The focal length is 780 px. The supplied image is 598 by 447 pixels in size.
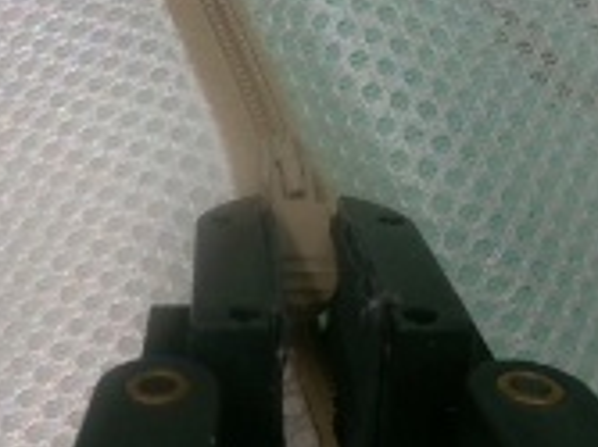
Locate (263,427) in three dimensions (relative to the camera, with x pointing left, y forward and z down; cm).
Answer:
(0.4, 7.7, 2.0)

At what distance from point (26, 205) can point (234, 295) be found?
0.207 ft

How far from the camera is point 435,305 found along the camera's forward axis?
78 mm

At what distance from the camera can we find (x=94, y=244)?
0.412ft

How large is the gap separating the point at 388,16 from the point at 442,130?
0.023 metres

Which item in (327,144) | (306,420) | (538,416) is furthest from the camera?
(327,144)

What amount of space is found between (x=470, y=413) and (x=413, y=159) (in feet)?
0.222

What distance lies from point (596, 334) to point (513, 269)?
0.016m

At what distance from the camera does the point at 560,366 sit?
12.7cm

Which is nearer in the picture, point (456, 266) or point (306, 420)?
point (306, 420)

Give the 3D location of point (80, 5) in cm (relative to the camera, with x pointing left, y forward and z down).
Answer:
(4.0, 13.9, -4.0)

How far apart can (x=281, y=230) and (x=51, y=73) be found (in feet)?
0.199

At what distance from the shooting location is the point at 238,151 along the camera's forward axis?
11.4 cm

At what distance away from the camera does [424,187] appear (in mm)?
132

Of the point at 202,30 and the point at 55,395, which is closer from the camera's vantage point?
the point at 55,395

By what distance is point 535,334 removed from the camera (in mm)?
128

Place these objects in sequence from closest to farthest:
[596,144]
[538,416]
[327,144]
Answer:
[538,416] < [327,144] < [596,144]

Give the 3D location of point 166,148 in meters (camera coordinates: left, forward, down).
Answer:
(0.020, 0.115, -0.011)

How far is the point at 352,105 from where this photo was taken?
13.1 cm

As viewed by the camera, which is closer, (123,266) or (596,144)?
(123,266)

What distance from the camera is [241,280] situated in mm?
83

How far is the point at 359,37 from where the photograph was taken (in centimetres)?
13.8

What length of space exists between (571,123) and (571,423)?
0.275 feet
